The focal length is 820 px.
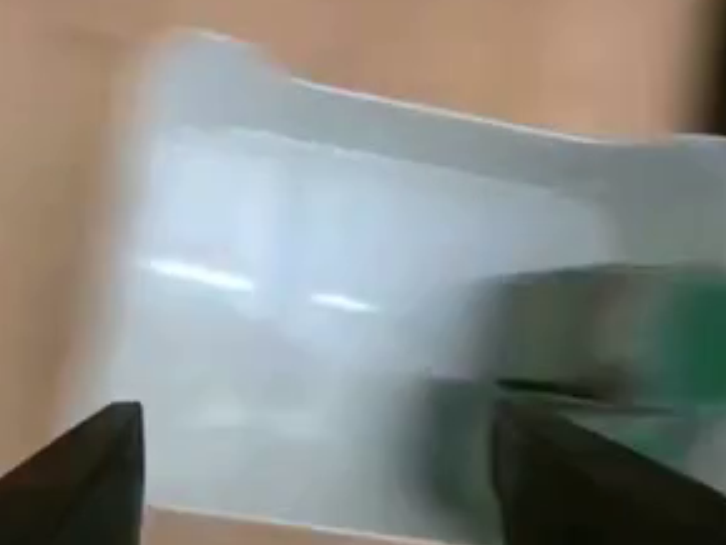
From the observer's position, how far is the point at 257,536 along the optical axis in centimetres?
30.9

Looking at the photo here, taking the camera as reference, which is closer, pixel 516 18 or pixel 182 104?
pixel 182 104

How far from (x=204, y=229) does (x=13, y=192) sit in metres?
0.075

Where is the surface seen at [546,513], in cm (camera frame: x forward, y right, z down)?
(9.1, 1.9, 2.6)

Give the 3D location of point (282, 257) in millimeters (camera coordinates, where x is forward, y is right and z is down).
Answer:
(317, -33, -6)

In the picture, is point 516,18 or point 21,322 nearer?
point 21,322

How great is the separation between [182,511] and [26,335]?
3.54 inches

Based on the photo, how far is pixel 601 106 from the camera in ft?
1.158

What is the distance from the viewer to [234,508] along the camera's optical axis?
30.7 cm

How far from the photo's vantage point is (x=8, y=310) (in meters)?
0.293

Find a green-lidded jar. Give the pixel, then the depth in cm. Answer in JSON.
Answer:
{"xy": [634, 355], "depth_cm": 24.0}

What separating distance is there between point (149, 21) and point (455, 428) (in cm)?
19.9

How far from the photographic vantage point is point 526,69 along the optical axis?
34.7 cm

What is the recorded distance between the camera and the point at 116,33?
0.309 meters

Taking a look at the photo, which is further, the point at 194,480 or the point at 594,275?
the point at 194,480

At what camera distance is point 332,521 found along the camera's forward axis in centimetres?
31.5

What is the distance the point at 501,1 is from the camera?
1.137ft

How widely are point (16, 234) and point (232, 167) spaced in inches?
3.43
